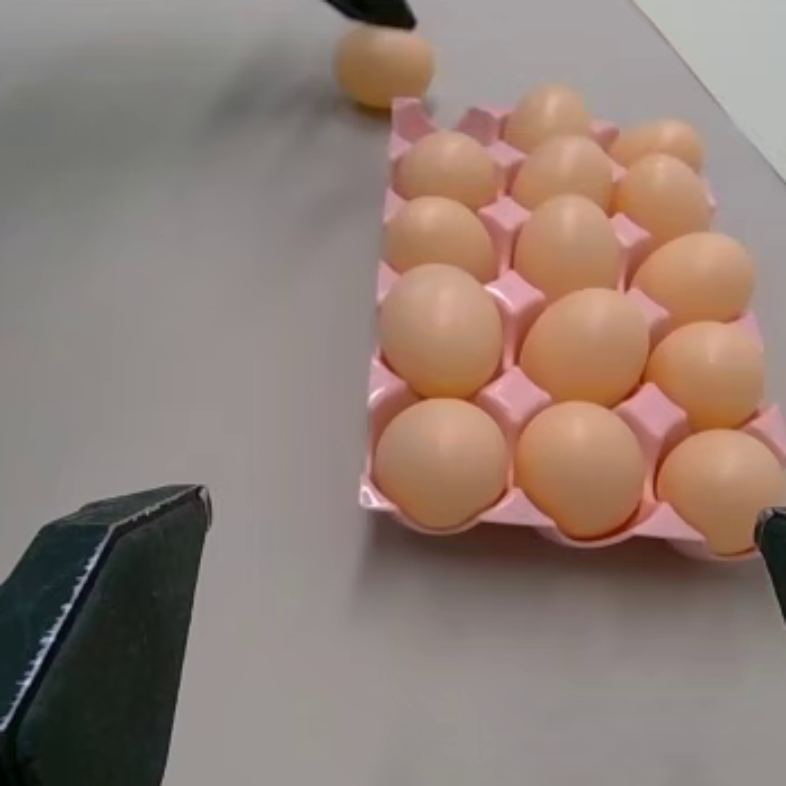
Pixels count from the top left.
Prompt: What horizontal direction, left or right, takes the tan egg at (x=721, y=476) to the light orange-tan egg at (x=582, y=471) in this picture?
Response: Left.

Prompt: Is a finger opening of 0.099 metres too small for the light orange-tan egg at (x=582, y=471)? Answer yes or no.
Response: No.

